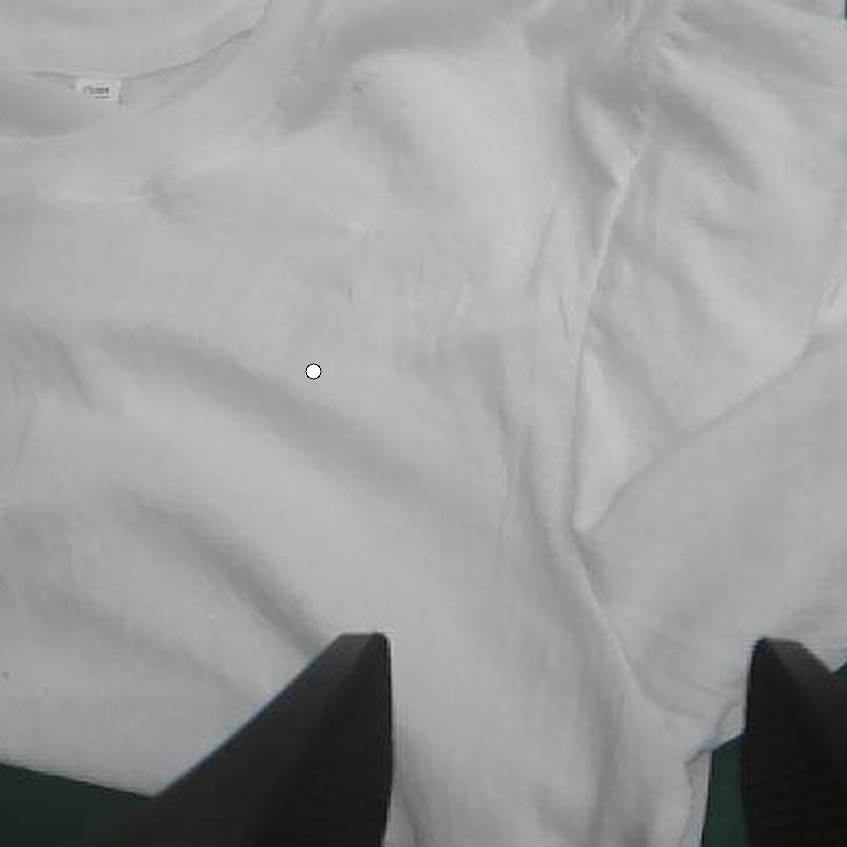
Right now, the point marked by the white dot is 19 cm from the gripper tips.
